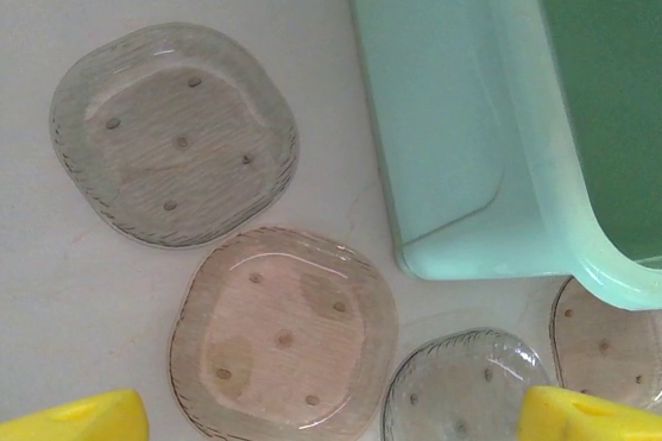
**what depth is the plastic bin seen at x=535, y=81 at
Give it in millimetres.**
172 millimeters

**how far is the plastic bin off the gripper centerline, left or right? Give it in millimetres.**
right 76 millimeters

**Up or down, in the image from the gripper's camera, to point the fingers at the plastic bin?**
up

